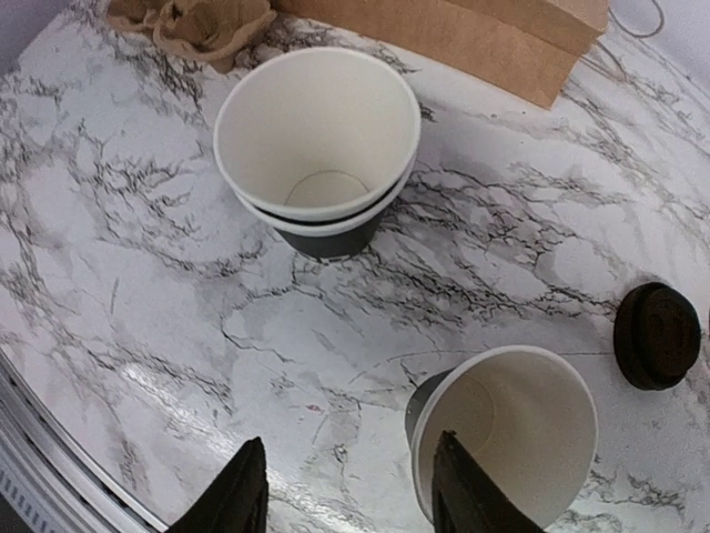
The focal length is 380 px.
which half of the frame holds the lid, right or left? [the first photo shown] Right
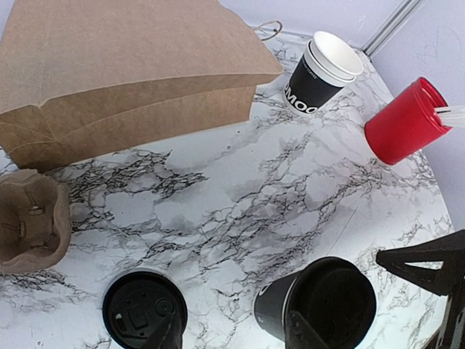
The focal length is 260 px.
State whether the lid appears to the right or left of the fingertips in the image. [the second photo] Left
